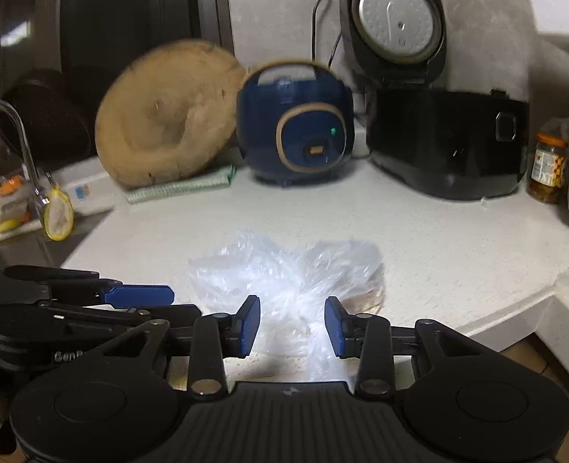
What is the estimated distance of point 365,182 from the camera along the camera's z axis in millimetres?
474

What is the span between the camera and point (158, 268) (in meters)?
0.298

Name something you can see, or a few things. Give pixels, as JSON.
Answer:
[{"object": "faucet", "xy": [25, 148]}]

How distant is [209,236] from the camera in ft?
1.170

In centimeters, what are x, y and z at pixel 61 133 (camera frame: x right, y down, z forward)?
(-57.3, -25.3, 53.3)

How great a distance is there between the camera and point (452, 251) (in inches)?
10.21

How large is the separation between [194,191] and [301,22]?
454 millimetres

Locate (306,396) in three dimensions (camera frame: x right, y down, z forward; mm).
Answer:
(5, 36, 55)

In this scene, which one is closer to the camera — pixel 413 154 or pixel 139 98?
pixel 413 154

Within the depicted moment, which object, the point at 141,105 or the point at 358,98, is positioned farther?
the point at 358,98

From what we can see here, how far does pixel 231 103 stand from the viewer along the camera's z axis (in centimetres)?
53.1

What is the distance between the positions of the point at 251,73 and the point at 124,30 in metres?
0.481

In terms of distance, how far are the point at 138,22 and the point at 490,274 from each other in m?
0.901

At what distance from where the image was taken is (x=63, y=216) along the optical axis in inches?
19.90

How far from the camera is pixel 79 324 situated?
111 millimetres

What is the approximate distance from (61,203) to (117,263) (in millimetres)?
361

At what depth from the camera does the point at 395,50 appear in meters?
0.493

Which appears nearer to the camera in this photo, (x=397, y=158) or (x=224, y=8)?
(x=397, y=158)
